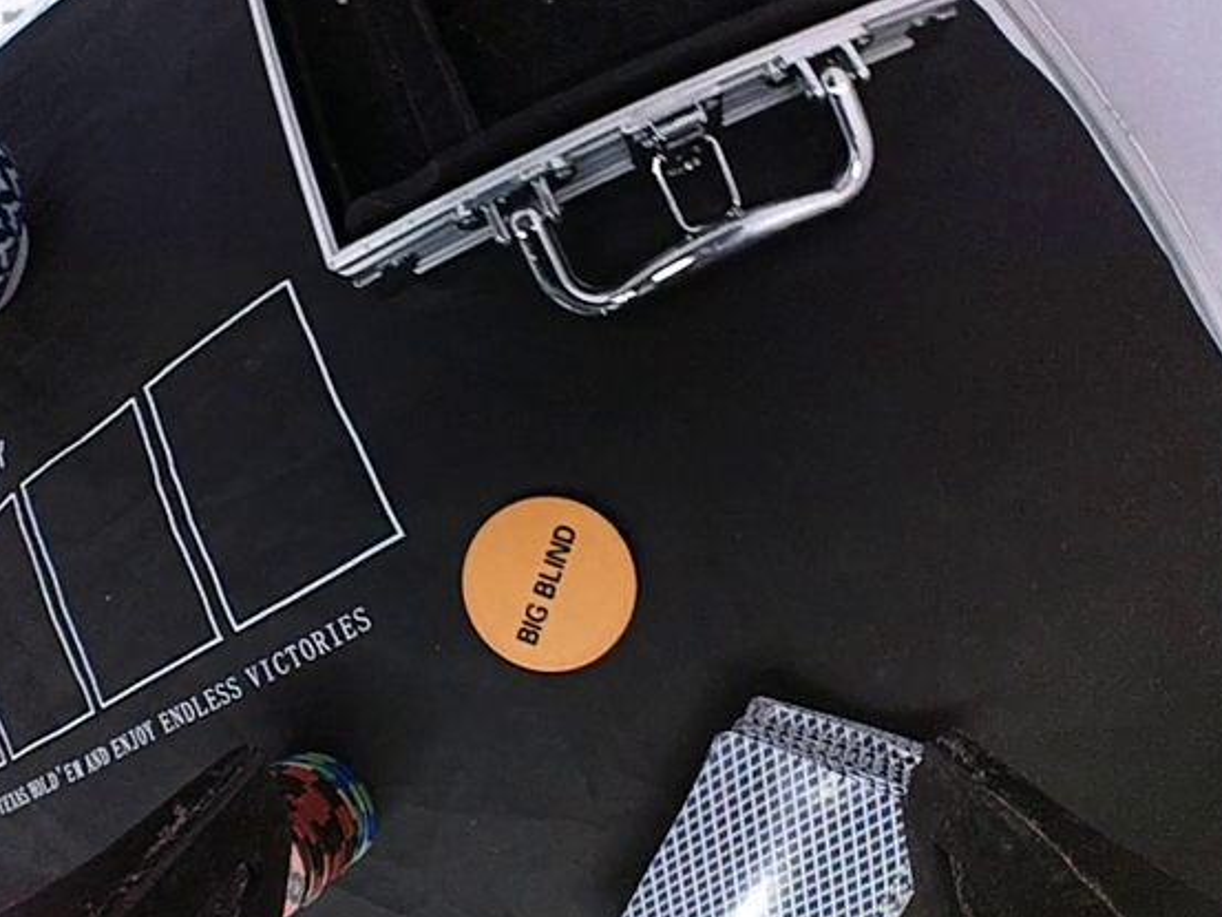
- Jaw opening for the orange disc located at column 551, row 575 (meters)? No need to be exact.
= 0.05
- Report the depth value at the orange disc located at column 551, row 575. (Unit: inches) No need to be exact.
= 8
